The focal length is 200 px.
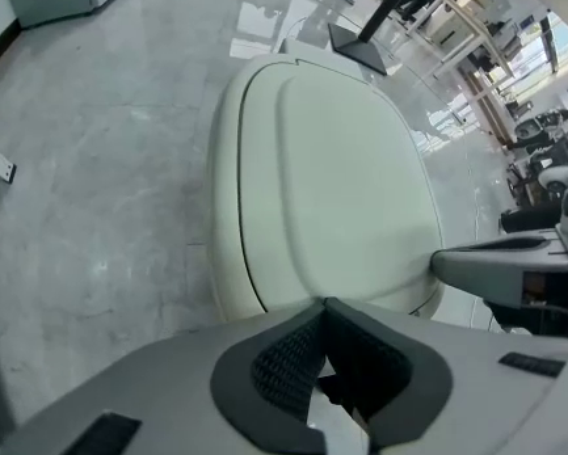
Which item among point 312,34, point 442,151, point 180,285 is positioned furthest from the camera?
point 442,151

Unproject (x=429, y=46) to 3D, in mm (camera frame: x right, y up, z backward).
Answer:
(2113, 2784, -1789)

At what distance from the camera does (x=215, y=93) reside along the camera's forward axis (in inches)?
22.12

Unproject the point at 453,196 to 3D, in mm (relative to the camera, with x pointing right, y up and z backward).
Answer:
(947, 163, -864)

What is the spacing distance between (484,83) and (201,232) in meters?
5.44

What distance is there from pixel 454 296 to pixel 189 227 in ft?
3.44

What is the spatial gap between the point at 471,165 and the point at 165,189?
1885 millimetres

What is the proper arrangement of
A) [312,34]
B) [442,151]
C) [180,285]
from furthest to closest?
1. [442,151]
2. [312,34]
3. [180,285]

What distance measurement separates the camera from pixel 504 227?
1.04m

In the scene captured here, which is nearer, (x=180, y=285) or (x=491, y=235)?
(x=180, y=285)

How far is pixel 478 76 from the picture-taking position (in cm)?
220.9

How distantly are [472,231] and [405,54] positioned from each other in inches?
67.06

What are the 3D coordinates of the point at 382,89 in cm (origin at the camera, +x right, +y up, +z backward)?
(52.6, 77.3, -86.4)

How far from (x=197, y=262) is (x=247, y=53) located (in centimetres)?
79.0

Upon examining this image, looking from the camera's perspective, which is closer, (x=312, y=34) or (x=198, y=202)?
(x=198, y=202)

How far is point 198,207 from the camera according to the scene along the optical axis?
1.615ft

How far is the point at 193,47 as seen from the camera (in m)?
0.57

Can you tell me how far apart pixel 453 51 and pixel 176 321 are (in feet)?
13.45

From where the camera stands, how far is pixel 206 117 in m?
0.54

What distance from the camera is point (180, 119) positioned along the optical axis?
0.51 metres

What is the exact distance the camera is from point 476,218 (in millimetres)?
921

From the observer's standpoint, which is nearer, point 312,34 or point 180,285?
point 180,285

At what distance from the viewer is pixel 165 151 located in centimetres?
48.9
